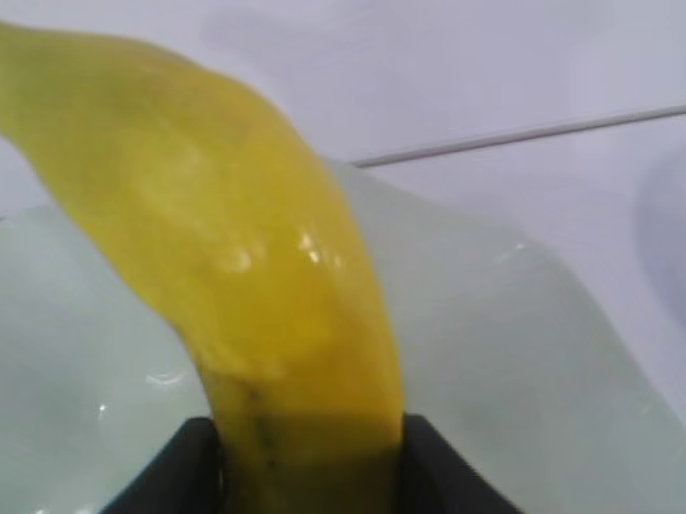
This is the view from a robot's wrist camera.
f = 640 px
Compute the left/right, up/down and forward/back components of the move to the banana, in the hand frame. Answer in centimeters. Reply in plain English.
The fingertips will meet the banana after a gripper-frame move of 1.5 cm left, 5.4 cm up and 1.3 cm back.
